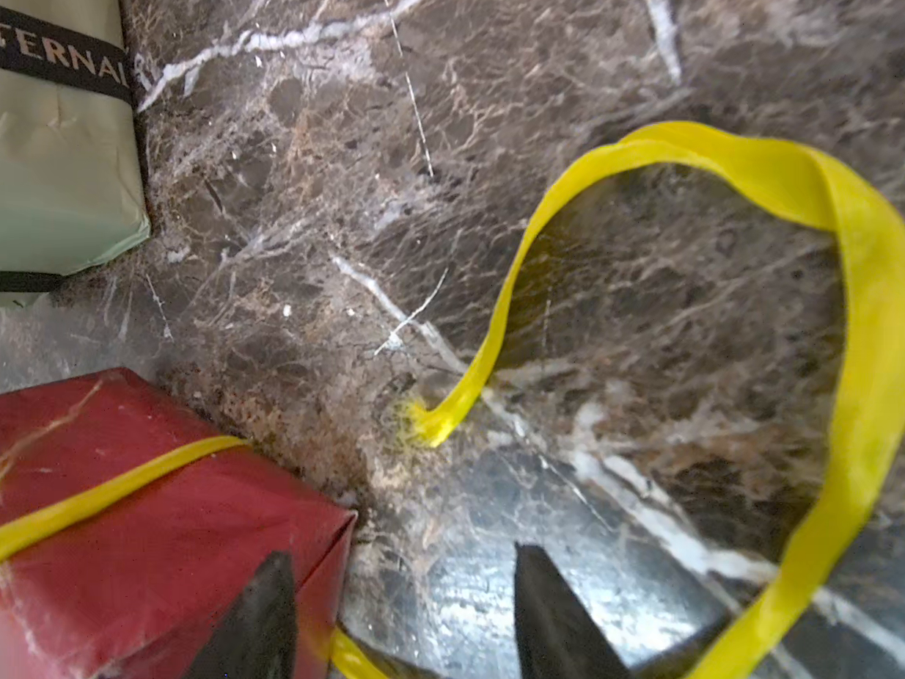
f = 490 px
Swinging the camera left or right would put the dark red box at (61,647) farther from the centre of view. Which is it? right
Would shoving the olive green paper-wrapped box at (22,178) rightward bring it closer to the middle of the picture? yes
Starting from the middle of the photo, should the arm slide left or right to avoid the yellow ribbon at (790,178)? left
